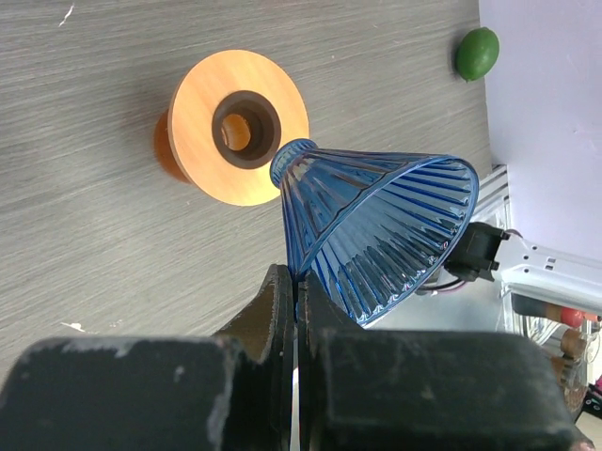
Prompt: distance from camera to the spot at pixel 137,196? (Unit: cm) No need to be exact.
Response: 38 centimeters

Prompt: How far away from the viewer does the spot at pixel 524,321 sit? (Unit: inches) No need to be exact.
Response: 38 inches

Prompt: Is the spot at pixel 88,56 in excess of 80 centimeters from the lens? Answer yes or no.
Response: no

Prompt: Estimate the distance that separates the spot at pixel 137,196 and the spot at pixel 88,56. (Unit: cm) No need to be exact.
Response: 14 centimeters

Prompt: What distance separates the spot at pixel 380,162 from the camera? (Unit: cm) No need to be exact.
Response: 14 centimeters

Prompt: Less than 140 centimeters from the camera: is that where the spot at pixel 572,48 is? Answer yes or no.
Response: yes

